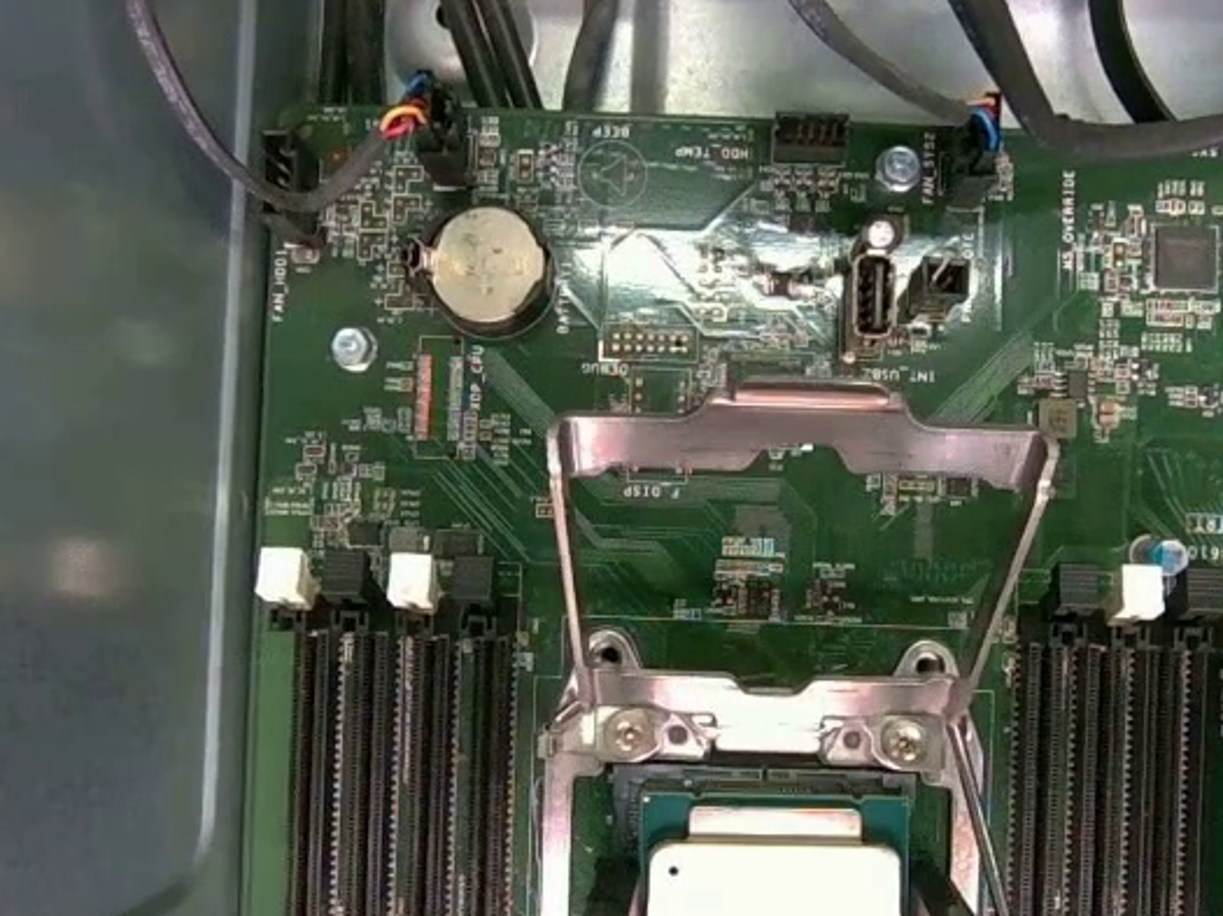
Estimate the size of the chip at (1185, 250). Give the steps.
Actual span ≈ 1.1 cm
Edges: (1185, 227), (1185, 290)
Span in the image = 290 - 227 = 63 px
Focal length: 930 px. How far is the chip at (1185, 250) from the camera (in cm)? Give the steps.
Depth = focal length · actual span / span in the image = 930 · 1.1 / 63 = 16.2 cm
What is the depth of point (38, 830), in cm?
11.5
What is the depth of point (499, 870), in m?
0.159
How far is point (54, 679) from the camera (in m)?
0.116
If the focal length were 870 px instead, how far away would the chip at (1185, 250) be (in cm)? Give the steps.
Depth = focal length · actual span / span in the image = 870 · 1.1 / 63 = 15.2 cm
